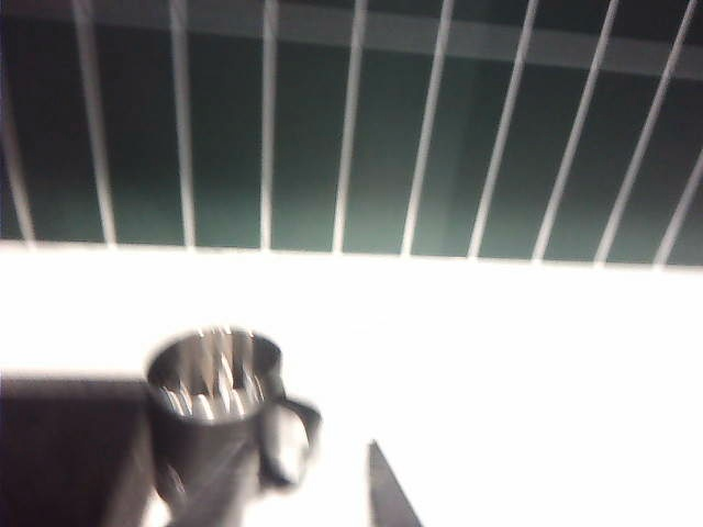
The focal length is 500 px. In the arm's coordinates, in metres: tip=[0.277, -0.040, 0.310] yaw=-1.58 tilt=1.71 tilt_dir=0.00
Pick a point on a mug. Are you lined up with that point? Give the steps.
Mug: at (214, 417)
Where the gripper would land if it went straight down: below the picture
Offset right in the picture ≈ -0.063 m
Offset up in the picture ≈ 0.149 m
Picture right, in the arm's axes = (cos(yaw), sin(yaw)) = (cos(-1.58), sin(-1.58)) = (-0.009, -1.000)
Picture up, in the arm's axes = (-sin(yaw), cos(yaw)) = (1.000, -0.009)
Move = offset right * picture right + offset up * picture up = -0.063 * (-0.009, -1.000) + 0.149 * (1.000, -0.009) = (0.150, 0.062) m
Target = tip + move = (0.277, -0.040) + (0.150, 0.062) = (0.427, 0.022) m
Distance to move = sqrt(0.150^2 + 0.062^2) = 0.162 m
Lined up (within 0.02 m)? 0.162 >= 0.02, so no
